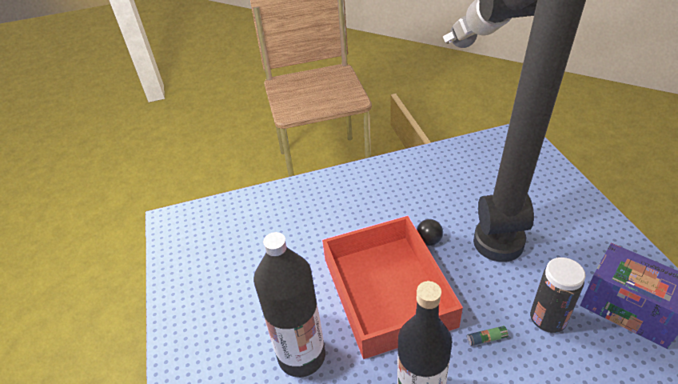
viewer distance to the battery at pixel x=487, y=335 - 893 millimeters.
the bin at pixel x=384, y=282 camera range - 1014 millimeters.
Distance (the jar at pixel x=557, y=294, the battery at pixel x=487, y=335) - 143 millimeters.
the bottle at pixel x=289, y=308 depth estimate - 740 millimeters.
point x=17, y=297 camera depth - 2166 millimeters.
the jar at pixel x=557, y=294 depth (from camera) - 832 millimeters.
